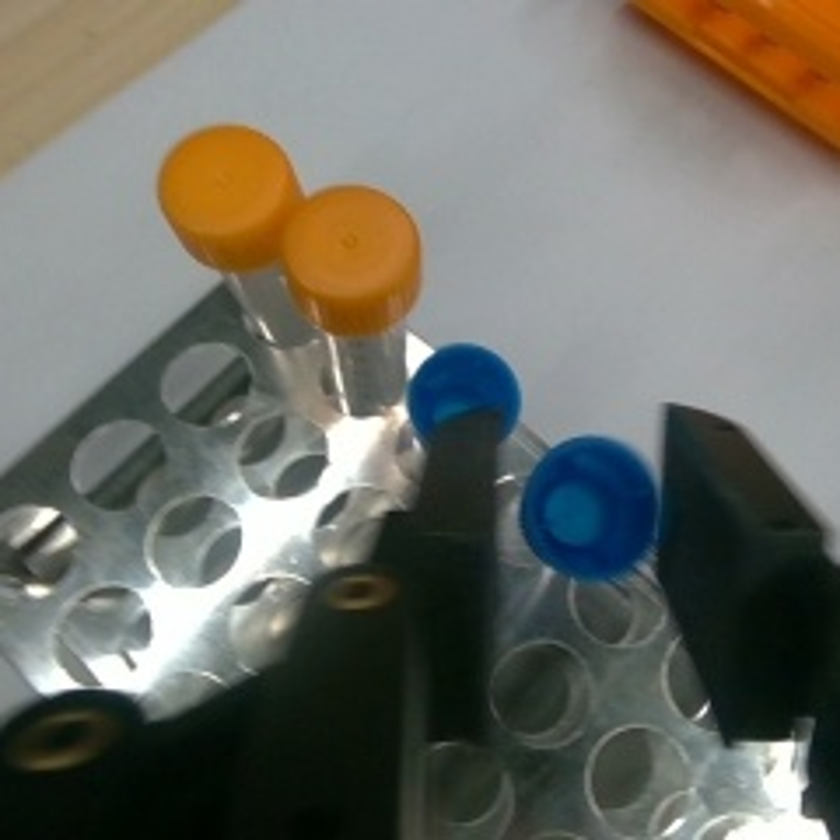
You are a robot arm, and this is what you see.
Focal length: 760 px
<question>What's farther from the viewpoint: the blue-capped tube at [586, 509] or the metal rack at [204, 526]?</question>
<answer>the metal rack</answer>
